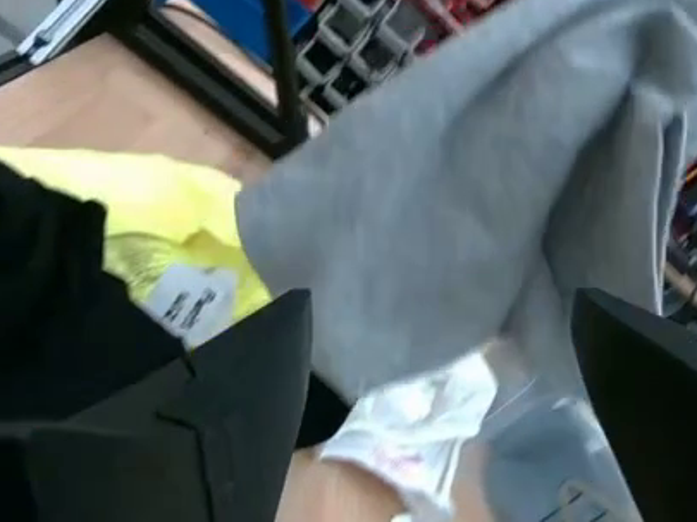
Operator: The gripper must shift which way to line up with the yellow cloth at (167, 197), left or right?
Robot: left
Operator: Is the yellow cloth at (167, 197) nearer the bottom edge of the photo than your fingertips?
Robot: no
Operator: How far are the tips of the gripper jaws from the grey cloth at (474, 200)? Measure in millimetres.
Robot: 75 millimetres
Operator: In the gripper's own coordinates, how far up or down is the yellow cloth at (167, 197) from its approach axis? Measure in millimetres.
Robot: 66 millimetres down
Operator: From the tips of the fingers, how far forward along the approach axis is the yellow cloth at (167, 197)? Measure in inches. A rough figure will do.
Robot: 10 inches
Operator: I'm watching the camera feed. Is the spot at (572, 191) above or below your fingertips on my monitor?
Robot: above
